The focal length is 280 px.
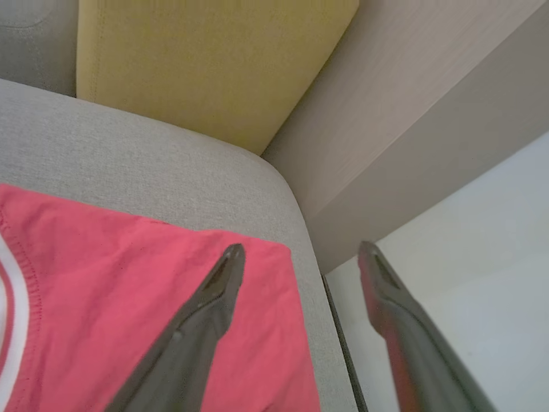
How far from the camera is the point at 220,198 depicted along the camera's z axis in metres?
0.34

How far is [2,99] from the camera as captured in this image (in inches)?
10.85

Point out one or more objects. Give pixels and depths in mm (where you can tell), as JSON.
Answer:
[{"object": "garment", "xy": [119, 298]}, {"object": "wall", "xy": [502, 258], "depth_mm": 380}]

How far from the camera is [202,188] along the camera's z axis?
33.2 centimetres

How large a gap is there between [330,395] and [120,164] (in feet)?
0.99

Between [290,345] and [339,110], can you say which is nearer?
[290,345]

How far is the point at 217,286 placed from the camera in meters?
0.09

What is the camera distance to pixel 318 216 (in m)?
0.46

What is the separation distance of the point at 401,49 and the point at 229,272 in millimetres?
382

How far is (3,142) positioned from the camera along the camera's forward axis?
0.804 feet

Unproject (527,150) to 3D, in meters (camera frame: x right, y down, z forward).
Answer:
(0.367, -0.082, 0.381)

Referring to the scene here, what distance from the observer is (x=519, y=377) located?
1.088ft

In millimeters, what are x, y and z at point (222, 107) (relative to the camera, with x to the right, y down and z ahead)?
(-76, -144, 433)

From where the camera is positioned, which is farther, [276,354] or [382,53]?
[382,53]

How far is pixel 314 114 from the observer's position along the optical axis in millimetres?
477

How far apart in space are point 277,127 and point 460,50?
0.28m

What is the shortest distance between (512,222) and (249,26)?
44.3cm

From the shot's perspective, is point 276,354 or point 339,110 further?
point 339,110
